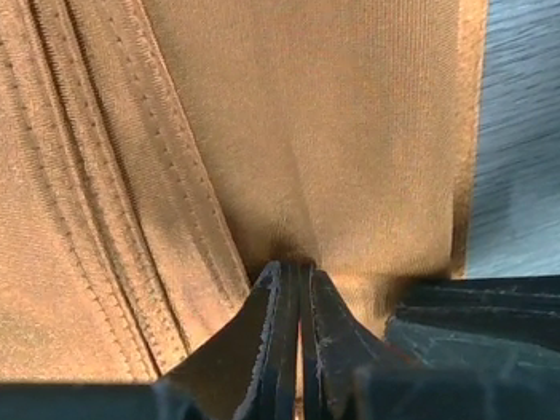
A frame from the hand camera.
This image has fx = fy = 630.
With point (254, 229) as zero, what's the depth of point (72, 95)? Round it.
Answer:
about -0.03 meters
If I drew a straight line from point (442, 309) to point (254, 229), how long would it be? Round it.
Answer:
about 0.05 meters
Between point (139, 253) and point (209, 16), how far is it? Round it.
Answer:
about 0.05 meters
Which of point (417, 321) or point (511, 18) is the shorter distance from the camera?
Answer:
point (511, 18)
